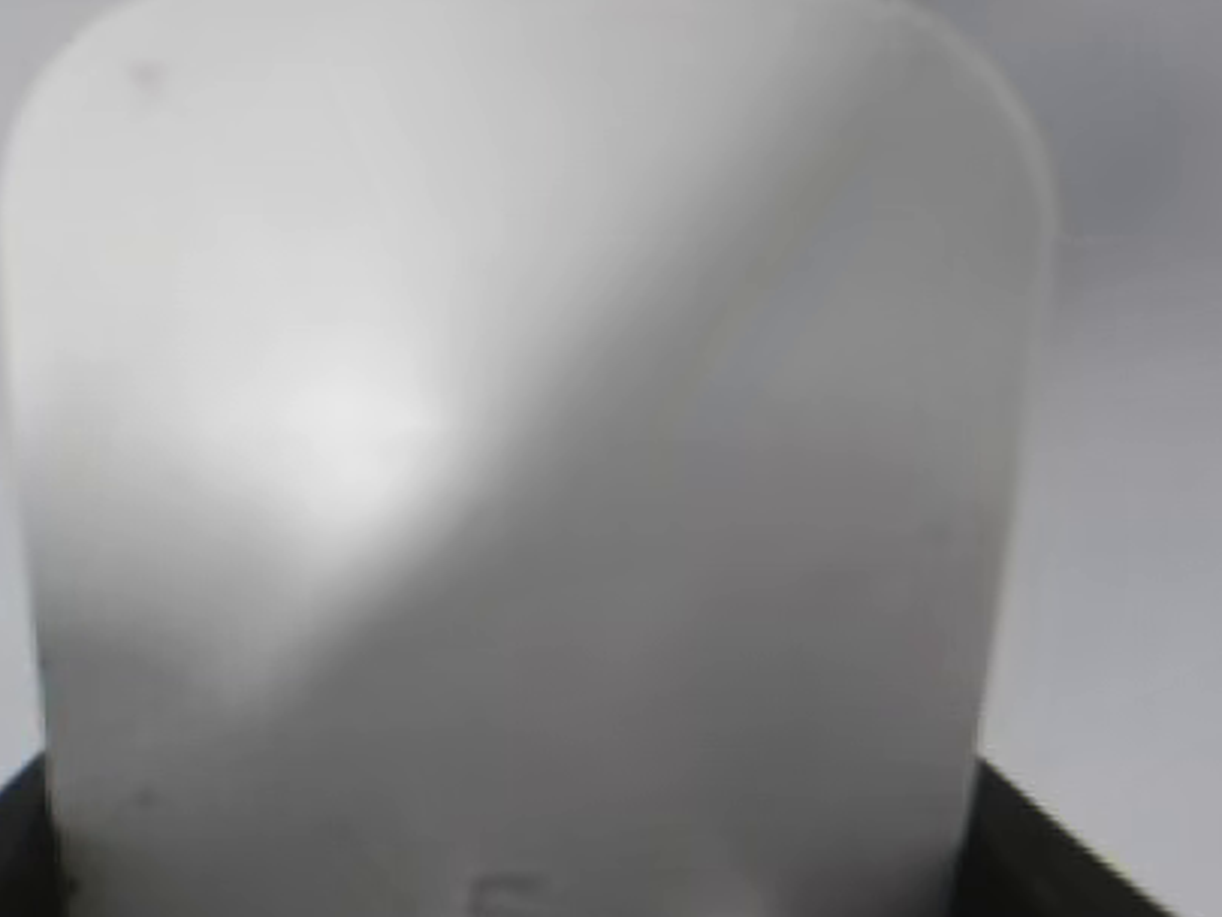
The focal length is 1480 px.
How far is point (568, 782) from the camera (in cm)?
9.8
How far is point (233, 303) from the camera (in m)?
0.089
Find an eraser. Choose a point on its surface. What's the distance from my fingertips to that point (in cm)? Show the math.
Where the fingertips would meet: pixel (496, 828), depth: about 12.1 cm
Eraser: pixel (520, 453), depth: about 9.1 cm
Forward = object depth - fingertip depth = 9.1 - 12.1 = -3.0 cm
Right of the fingertips: about 0.2 cm
Down from the fingertips: about -2.9 cm
Distance = sqrt(forward^2 + right^2 + down^2) = sqrt((-3.0)^2 + 0.2^2 + (-2.9)^2) = 4.2 cm
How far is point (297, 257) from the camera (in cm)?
8.8
